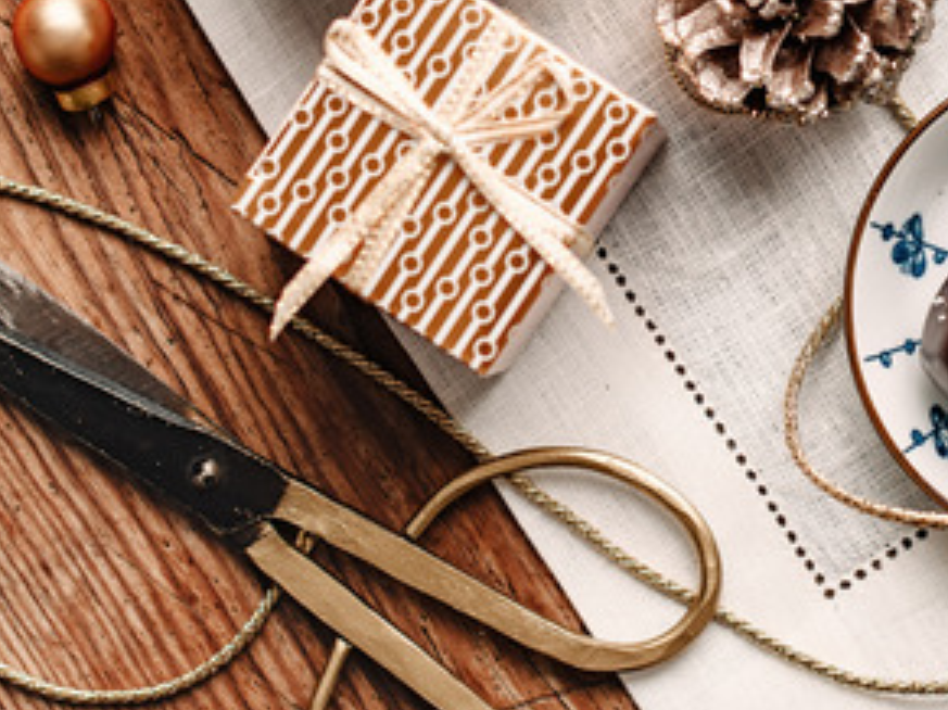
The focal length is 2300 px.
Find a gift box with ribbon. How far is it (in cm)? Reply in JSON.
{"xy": [447, 167], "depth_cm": 39.1}
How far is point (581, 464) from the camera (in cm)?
41.4
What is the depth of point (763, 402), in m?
0.418
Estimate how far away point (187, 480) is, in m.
0.413
